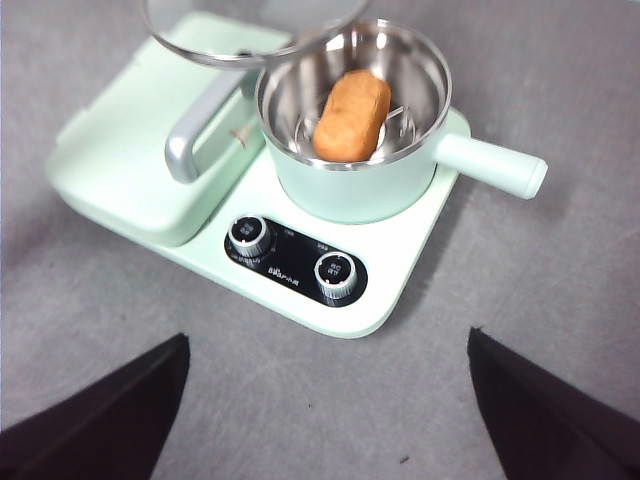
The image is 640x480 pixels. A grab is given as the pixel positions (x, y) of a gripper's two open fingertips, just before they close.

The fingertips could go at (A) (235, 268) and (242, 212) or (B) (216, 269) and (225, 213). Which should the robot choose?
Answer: A

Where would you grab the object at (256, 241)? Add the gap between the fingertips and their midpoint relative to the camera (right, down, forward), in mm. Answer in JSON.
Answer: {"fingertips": [[227, 252], [275, 226]], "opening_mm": 47, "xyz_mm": [-67, 1, 396]}

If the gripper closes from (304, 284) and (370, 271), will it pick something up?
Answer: Yes

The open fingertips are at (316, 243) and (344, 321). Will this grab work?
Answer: No

